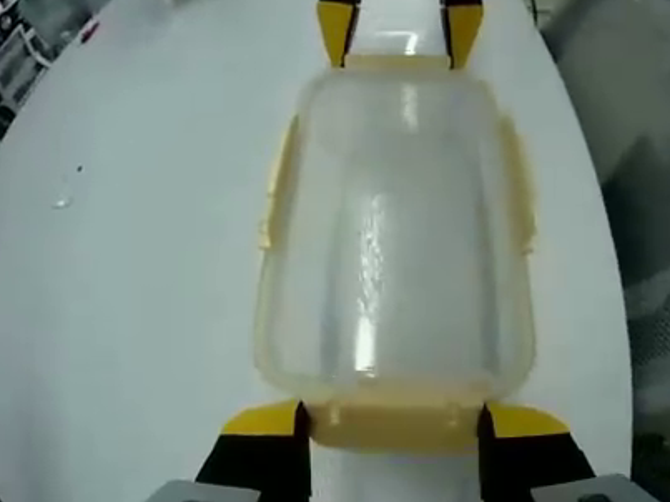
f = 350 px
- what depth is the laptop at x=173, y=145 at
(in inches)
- No laptop in view.
- How far would I have to move to get from the spot at x=630, y=183 to the white table at x=135, y=255 in a straight line (inches)?
- 17.9 inches.
- Give the pixel coordinates of an end latch.
- x=391, y=429
- Can you tell me which is farther away, the spot at x=567, y=281 or the spot at x=208, y=9?
- The spot at x=208, y=9.
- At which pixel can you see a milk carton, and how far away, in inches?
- Not in this picture.
